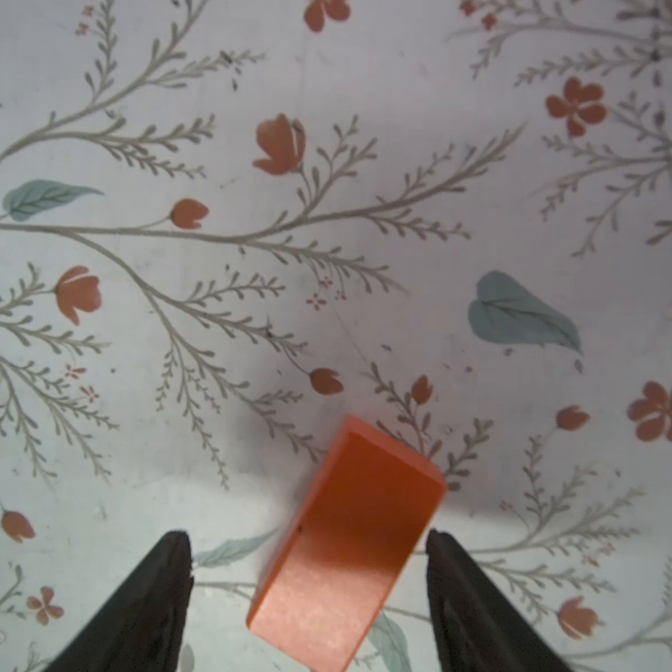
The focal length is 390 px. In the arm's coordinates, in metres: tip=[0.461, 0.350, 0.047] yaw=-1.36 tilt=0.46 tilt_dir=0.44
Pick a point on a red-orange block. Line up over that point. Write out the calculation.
Red-orange block: pixel (379, 489)
Where the gripper would land: (308, 535)
Offset right in the image ≈ 0.019 m
Offset up in the image ≈ 0.012 m
Image right, in the arm's axes = (cos(yaw), sin(yaw)) = (cos(-1.36), sin(-1.36)) = (0.209, -0.978)
Image up, in the arm's axes = (-sin(yaw), cos(yaw)) = (0.978, 0.209)
Move = offset right × image right + offset up × image up = 0.019 × (0.209, -0.978) + 0.012 × (0.978, 0.209) = (0.016, -0.016) m
New position = tip + move = (0.461, 0.350) + (0.016, -0.016) = (0.477, 0.334) m
Distance to move = √(0.016² + (-0.016)²) = 0.023 m
Lined up already (within 0.02 m)? 0.023 ≥ 0.02, so no
